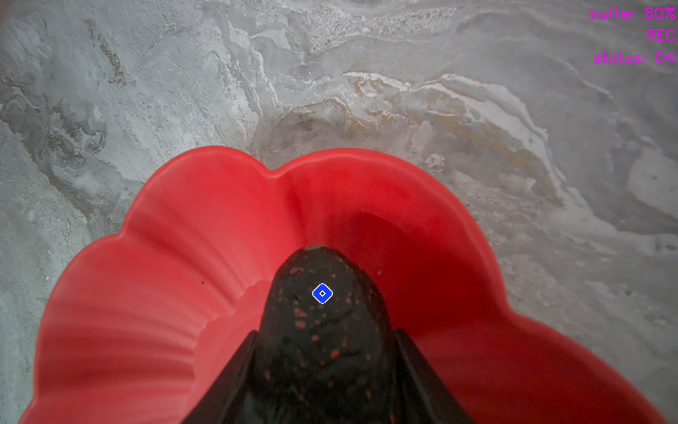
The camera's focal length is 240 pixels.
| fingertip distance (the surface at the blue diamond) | 3.2 centimetres |
